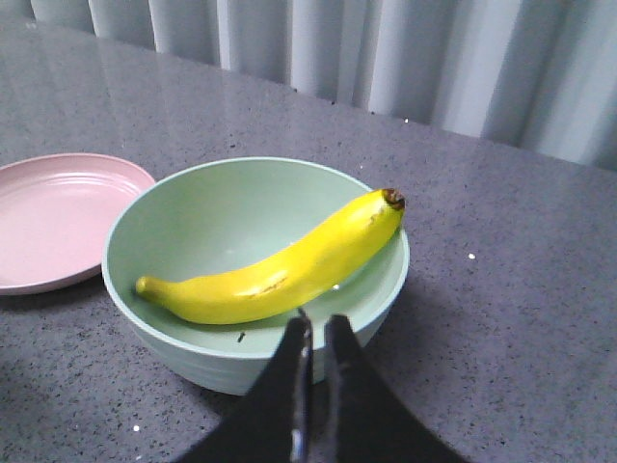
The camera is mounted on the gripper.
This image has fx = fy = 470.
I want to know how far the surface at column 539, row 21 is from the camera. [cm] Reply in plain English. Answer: About 54.8 centimetres from the camera.
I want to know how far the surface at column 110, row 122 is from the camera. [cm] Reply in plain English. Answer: About 62.6 centimetres from the camera.
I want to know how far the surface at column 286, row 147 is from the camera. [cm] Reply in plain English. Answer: About 59.7 centimetres from the camera.
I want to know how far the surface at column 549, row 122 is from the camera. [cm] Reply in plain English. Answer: About 61.4 centimetres from the camera.
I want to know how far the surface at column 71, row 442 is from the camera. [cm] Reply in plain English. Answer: About 28.9 centimetres from the camera.
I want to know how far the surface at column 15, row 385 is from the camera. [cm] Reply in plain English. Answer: About 31.7 centimetres from the camera.
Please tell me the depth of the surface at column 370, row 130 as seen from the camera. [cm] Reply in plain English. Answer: 64.7 centimetres from the camera.
